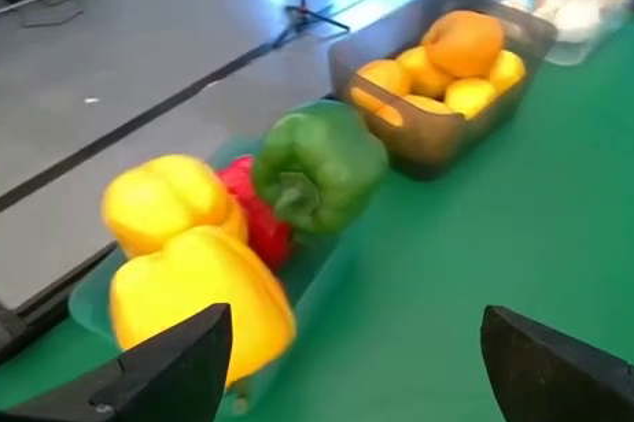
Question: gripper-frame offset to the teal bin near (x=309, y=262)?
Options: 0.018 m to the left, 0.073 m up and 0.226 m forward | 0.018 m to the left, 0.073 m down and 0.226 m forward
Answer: 0.018 m to the left, 0.073 m down and 0.226 m forward

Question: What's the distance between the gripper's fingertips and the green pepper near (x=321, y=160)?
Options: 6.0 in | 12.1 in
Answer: 6.0 in

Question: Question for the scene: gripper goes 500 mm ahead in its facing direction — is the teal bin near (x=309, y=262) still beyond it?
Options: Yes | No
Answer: No

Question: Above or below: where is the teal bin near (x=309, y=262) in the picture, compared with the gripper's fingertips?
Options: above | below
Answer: above

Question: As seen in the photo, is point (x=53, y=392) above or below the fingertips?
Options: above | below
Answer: below

